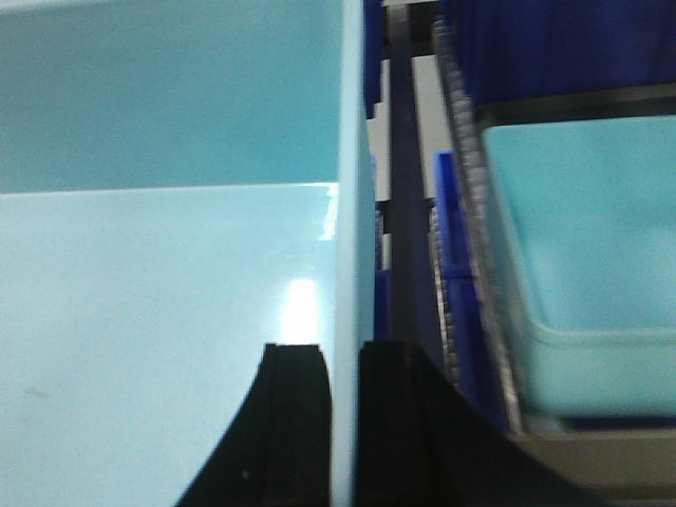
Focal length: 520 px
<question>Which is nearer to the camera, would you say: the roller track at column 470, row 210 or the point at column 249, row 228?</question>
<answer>The point at column 249, row 228.</answer>
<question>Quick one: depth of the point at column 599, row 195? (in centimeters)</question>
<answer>I'd estimate 49.3cm.</answer>
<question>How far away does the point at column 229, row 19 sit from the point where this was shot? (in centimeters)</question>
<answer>Maybe 21.4cm.</answer>
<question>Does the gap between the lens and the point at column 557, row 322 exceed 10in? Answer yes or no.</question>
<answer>yes</answer>
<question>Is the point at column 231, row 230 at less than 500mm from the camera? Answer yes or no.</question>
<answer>yes</answer>
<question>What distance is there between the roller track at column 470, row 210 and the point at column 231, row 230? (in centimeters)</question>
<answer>About 34.3cm.</answer>
